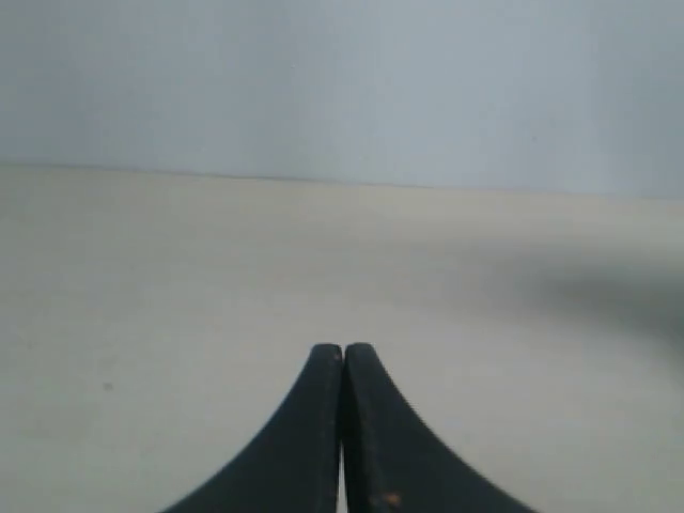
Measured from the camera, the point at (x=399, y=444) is 8 cm away.
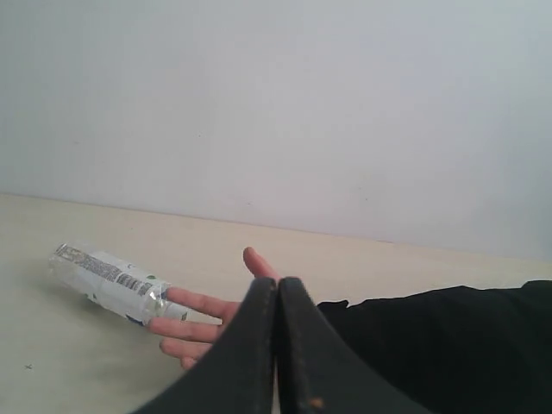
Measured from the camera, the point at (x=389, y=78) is 66 cm away.
